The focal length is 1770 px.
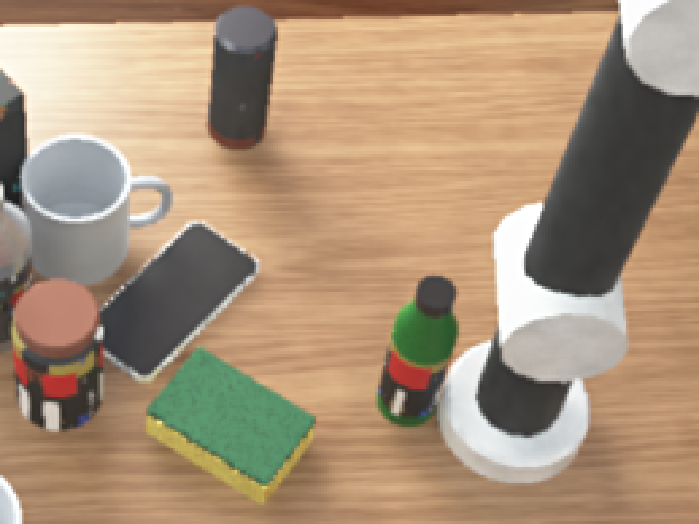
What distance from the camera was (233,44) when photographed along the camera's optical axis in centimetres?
145.4

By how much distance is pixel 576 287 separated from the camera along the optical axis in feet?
4.00

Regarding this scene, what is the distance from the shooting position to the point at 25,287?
4.483ft

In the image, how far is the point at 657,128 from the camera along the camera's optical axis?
42.48 inches

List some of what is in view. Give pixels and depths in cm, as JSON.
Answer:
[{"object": "bottle", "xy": [419, 355], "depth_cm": 133.2}]

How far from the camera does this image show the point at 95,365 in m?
1.33

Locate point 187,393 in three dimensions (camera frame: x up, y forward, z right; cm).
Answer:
(-10.2, 137.1, -12.6)

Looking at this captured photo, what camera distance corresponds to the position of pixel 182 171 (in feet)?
5.06

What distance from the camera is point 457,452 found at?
139.9 centimetres

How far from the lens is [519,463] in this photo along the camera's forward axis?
137.3 centimetres
